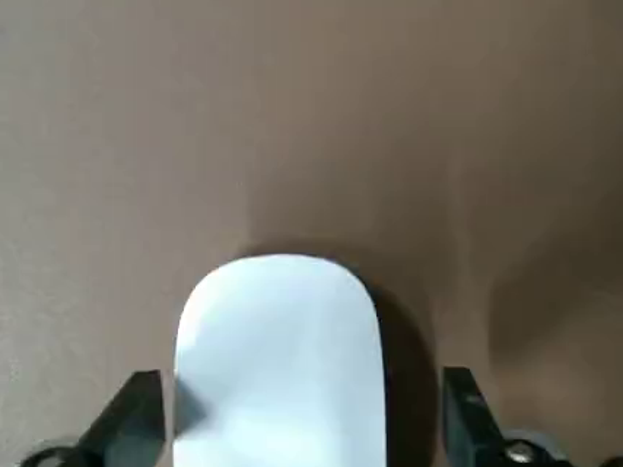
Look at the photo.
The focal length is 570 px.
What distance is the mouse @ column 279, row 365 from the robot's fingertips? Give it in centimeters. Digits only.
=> 1.2
